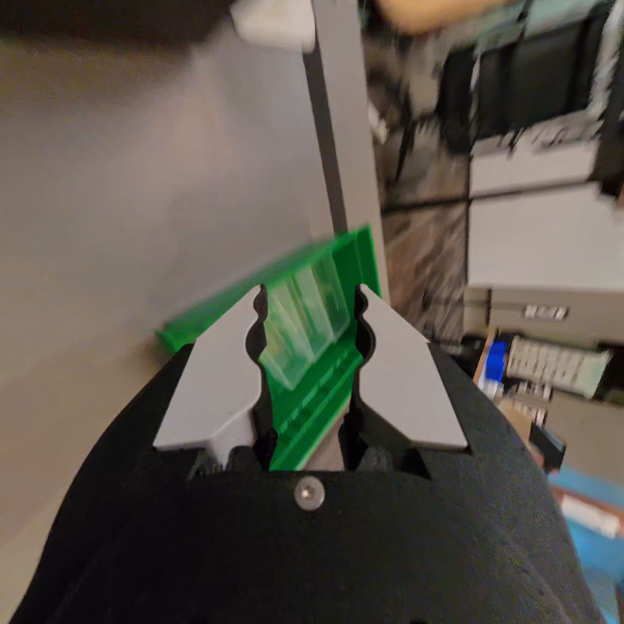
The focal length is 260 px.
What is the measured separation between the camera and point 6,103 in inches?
7.11

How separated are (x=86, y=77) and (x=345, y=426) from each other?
53.1 cm

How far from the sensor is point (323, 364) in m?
0.444

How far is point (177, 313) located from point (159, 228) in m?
0.089

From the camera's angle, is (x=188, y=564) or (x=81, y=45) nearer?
(x=188, y=564)

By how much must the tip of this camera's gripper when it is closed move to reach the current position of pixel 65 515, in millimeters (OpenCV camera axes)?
(-47, 53, -103)

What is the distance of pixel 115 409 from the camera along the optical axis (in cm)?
24.9

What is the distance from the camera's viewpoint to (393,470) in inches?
2.59

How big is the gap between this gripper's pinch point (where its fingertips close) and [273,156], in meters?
0.290

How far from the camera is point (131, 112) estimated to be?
235 millimetres

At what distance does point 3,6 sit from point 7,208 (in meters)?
0.115

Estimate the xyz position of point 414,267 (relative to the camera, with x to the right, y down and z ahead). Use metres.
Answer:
(1.057, -0.454, 2.698)

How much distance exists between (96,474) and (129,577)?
0.024 metres

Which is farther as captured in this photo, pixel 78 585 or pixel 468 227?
pixel 468 227

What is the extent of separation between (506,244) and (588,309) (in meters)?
1.468

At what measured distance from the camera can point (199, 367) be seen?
0.268 ft

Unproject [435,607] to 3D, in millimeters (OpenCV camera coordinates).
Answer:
(18, 42, 38)

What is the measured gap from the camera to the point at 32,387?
20.6 cm

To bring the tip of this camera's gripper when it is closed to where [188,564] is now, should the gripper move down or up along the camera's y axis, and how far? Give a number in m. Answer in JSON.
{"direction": "down", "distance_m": 0.054}

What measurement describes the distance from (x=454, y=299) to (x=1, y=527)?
465.2cm

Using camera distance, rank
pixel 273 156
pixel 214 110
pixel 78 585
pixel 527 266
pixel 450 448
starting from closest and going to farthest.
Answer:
pixel 78 585 → pixel 450 448 → pixel 214 110 → pixel 273 156 → pixel 527 266

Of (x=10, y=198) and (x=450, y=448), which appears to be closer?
(x=450, y=448)

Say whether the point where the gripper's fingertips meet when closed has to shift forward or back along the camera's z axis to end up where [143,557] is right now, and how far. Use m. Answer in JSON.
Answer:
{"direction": "back", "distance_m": 0.111}

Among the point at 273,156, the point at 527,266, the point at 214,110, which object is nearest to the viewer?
the point at 214,110

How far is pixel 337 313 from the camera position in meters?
0.474

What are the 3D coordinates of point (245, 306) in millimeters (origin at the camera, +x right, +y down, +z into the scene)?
(-28, -2, 111)

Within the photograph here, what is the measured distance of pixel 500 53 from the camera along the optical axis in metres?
1.485
